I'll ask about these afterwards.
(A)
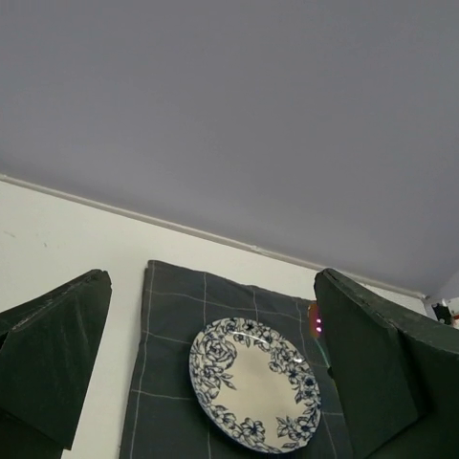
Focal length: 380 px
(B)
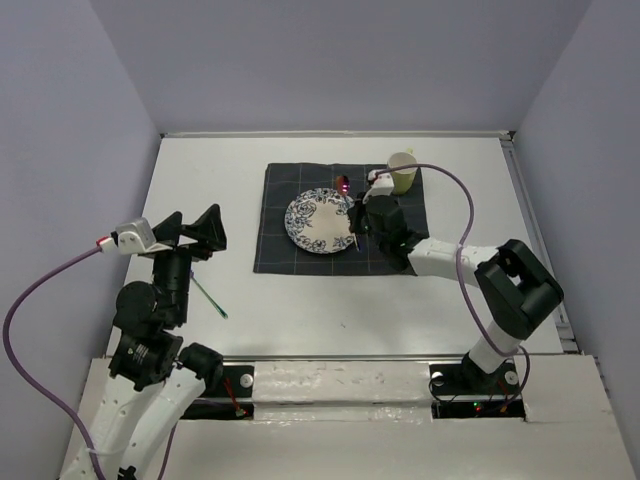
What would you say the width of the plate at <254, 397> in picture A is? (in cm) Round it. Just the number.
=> 21
